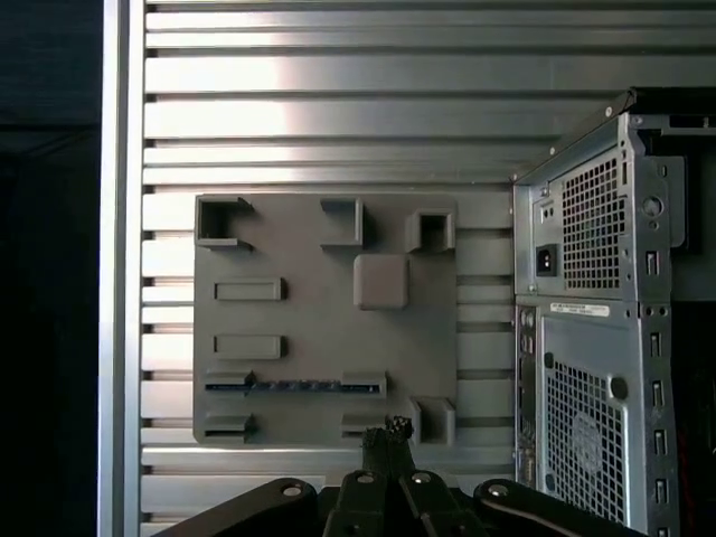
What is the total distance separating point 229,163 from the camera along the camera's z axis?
37.9cm

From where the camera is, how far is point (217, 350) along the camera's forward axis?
1.178 feet

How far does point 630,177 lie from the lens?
0.21 metres

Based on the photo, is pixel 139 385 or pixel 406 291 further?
pixel 139 385

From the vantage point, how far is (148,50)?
0.38 meters

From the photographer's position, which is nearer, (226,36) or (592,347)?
(592,347)

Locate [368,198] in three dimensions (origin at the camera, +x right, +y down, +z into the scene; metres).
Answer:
(0.010, -0.064, 0.372)

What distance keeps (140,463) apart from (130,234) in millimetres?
195

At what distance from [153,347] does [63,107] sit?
3.820 ft

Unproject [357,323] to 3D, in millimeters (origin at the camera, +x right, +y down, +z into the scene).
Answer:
(1, 41, 367)

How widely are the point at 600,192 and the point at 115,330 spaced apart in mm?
379

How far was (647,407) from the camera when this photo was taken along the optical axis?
20.1 cm

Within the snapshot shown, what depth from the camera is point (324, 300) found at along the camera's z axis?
0.37 meters

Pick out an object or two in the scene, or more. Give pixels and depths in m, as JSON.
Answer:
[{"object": "grey fixture plate", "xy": [324, 323], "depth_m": 0.367}]

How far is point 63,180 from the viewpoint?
1183 mm

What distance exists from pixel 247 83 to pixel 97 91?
1.08 meters

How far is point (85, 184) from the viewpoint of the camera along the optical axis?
1181 millimetres

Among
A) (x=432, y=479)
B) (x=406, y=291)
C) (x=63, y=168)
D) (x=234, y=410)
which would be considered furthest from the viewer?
(x=63, y=168)
